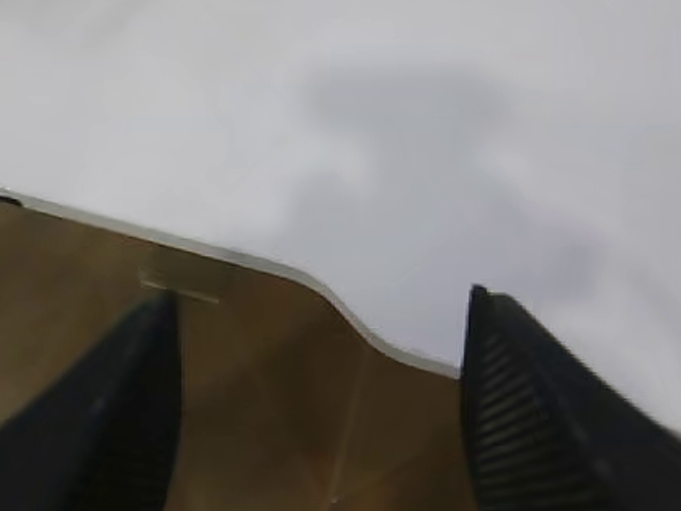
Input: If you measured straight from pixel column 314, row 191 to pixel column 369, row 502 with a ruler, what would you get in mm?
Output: ~769 millimetres.
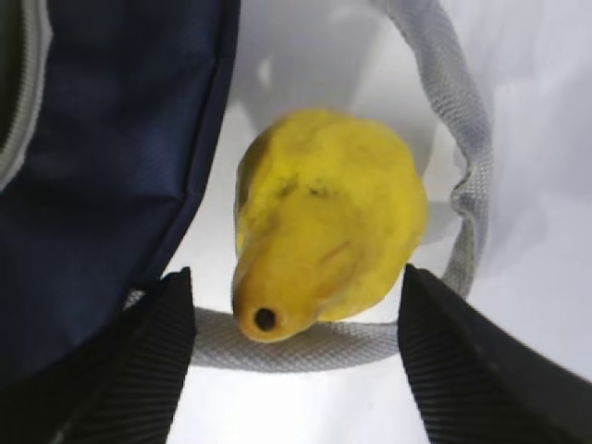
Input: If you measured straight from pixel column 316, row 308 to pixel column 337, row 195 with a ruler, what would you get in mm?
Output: ~33 millimetres.
